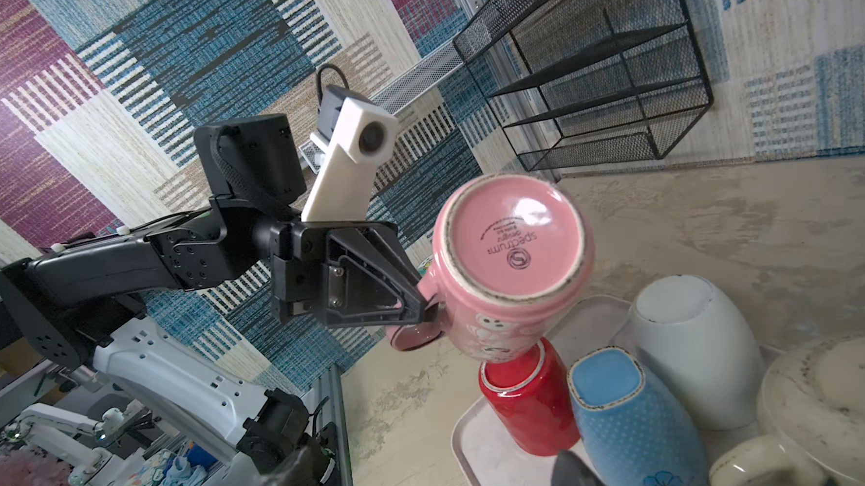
Does a tool sliding straight from the pink mug at (504, 278) to the blue dotted mug at (644, 446) move toward the image's left edge?
A. no B. yes
A. no
Sweeping the pink mug at (504, 278) away from the blue dotted mug at (644, 446) means moving it which way in the image, right or left?
A. left B. right
A. left
